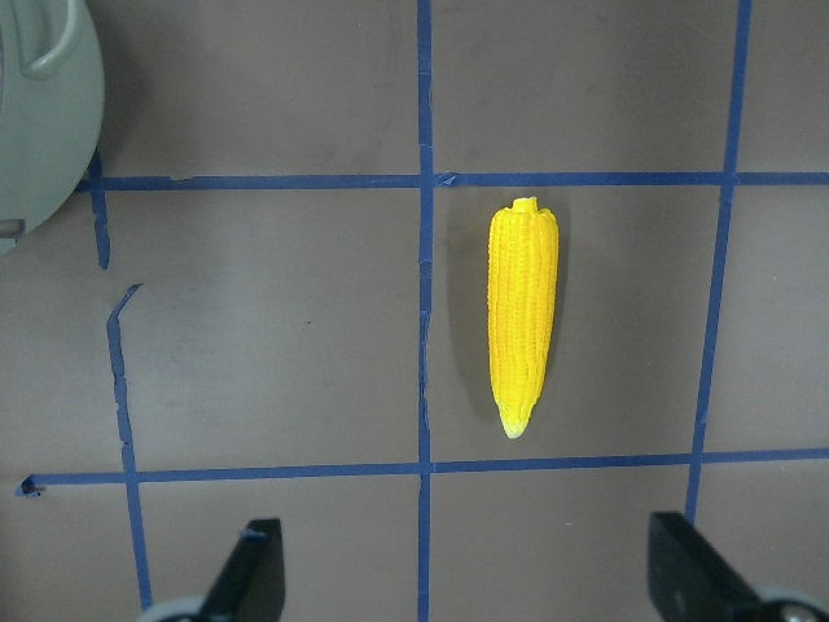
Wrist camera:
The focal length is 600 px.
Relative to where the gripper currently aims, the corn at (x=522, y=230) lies 6.0 cm to the right and 8.8 cm up.
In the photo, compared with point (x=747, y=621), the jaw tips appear higher.
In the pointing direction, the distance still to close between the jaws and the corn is 27.3 cm.
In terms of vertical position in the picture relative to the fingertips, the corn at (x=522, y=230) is further up.
